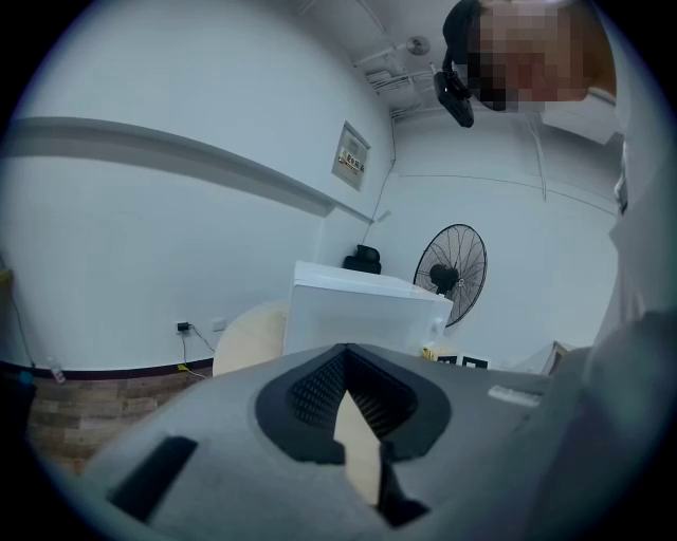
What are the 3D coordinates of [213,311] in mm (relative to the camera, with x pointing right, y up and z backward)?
(-900, -307, -905)

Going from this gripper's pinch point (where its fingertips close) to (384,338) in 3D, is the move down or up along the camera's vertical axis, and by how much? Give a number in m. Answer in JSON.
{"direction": "down", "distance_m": 0.123}

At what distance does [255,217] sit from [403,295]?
3.502ft

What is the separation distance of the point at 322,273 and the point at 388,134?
221.5 cm

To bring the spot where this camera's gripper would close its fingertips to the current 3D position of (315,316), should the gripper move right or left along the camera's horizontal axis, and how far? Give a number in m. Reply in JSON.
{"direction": "left", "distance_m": 0.062}

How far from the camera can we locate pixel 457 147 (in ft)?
4.293

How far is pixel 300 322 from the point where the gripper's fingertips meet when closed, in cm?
21.6

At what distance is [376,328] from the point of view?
13.80 inches

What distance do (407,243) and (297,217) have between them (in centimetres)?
120.2

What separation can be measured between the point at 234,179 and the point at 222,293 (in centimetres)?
76.3

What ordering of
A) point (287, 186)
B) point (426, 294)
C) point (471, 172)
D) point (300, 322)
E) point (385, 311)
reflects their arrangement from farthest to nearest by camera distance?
1. point (471, 172)
2. point (287, 186)
3. point (426, 294)
4. point (385, 311)
5. point (300, 322)

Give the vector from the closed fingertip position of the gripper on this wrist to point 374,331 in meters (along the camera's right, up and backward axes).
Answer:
(0.066, -0.096, -0.242)

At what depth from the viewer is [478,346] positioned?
3.924ft

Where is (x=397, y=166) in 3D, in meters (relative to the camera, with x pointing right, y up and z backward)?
(0.685, 1.284, -1.777)

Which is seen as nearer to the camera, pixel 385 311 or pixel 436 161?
pixel 385 311

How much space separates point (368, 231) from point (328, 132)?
1135 mm

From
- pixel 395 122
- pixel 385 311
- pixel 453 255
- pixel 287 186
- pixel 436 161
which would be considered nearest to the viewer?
pixel 385 311

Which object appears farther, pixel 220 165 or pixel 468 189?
pixel 468 189

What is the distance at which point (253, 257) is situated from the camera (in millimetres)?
1060

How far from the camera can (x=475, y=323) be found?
1.236m

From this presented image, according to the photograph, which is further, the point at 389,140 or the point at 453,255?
the point at 389,140

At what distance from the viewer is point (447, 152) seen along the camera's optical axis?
138.5cm

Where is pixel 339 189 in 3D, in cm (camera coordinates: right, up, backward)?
(-3.7, 68.1, -131.8)

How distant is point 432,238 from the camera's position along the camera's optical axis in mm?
1552

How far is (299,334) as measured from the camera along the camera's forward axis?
0.989ft

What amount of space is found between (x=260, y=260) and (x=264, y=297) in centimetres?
31.1

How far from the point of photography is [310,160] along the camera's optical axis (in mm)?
1031
